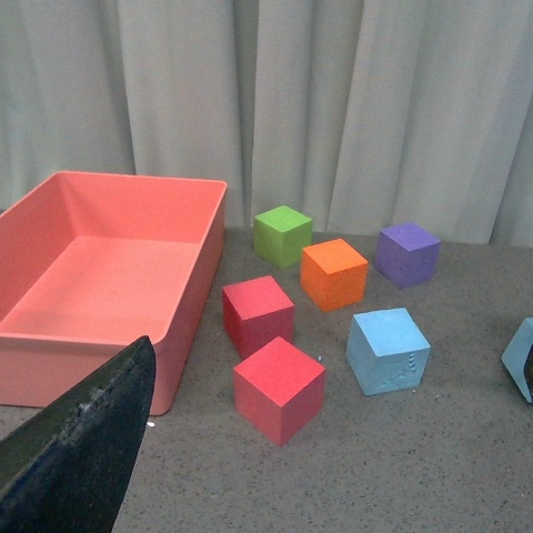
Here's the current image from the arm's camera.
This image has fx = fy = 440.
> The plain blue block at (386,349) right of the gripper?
Yep
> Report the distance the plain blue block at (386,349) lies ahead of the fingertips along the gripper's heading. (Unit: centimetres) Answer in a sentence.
The forward offset of the plain blue block at (386,349) from the gripper's fingertips along the gripper's pointing direction is 24.9 cm.
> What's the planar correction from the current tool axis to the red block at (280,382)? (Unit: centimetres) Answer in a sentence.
The sideways and vertical offset from the gripper's axis to the red block at (280,382) is 2.3 cm to the left and 20.4 cm down.
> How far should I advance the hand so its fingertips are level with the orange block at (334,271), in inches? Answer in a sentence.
Counting only the direction the gripper points, the orange block at (334,271) is ahead of the jaw tips by 14.9 in.
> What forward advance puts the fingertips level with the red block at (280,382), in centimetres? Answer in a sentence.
In the gripper's forward direction, the gap from the tips to the red block at (280,382) measures 20.3 cm.
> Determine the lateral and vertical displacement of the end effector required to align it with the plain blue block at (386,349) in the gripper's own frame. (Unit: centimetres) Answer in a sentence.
The sideways and vertical offset from the gripper's axis to the plain blue block at (386,349) is 7.7 cm to the right and 20.6 cm down.
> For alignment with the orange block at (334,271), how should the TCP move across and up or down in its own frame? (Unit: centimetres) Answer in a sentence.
To line the gripper up with the orange block at (334,271) in its own frame, it should move 3.7 cm to the right and 19.4 cm down.
